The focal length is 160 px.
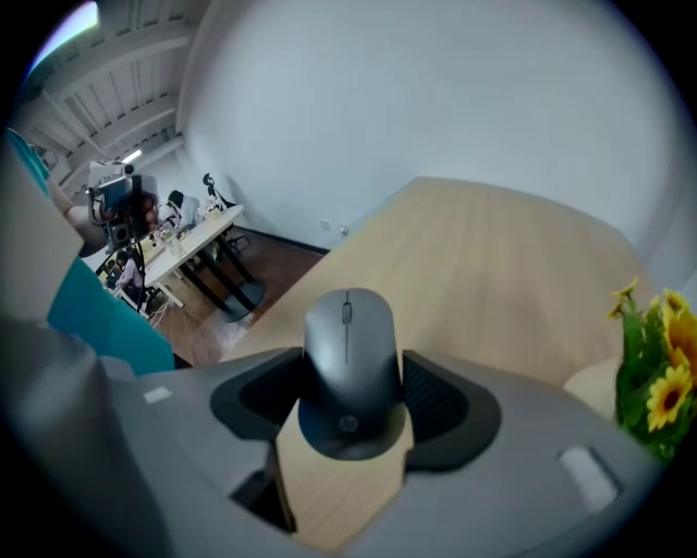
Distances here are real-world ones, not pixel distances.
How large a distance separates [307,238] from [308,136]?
1011 millimetres

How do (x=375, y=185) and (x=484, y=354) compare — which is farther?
(x=375, y=185)

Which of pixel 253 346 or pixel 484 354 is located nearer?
pixel 484 354

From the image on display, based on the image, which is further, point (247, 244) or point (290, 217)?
point (247, 244)

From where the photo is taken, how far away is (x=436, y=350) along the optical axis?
0.554 ft

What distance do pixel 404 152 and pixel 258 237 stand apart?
2963 millimetres

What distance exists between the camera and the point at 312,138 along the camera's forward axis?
82.1 cm

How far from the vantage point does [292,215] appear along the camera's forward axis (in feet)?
5.088

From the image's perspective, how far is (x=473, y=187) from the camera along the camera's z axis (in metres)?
0.478

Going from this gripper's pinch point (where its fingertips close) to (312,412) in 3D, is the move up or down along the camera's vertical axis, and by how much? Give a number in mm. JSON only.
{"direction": "down", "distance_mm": 19}

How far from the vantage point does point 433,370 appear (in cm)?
6.1

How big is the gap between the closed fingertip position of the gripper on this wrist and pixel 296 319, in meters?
0.161

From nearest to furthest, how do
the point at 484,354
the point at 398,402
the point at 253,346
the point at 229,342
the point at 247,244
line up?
1. the point at 398,402
2. the point at 484,354
3. the point at 253,346
4. the point at 229,342
5. the point at 247,244

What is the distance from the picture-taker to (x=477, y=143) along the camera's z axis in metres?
0.421

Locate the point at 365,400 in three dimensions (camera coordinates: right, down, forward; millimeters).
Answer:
(7, 60, 66)

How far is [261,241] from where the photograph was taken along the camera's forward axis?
2.655m

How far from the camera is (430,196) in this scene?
1.565 feet

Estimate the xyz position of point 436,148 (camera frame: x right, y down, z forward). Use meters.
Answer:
(0.356, -0.514, 0.535)

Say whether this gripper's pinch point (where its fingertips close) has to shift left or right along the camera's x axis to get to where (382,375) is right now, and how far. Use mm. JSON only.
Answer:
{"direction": "right", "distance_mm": 24}

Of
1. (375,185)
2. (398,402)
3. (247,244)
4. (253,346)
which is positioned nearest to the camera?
(398,402)

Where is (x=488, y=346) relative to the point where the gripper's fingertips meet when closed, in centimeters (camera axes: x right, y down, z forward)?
(17.2, 3.4, 4.5)

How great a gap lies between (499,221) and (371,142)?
67.4cm

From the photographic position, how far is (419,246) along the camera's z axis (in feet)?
1.014

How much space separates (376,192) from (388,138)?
0.966ft

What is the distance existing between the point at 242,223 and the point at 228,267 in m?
0.961

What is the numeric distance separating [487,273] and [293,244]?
2134 mm

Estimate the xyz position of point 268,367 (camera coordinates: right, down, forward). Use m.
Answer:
(-0.035, 0.041, 0.061)
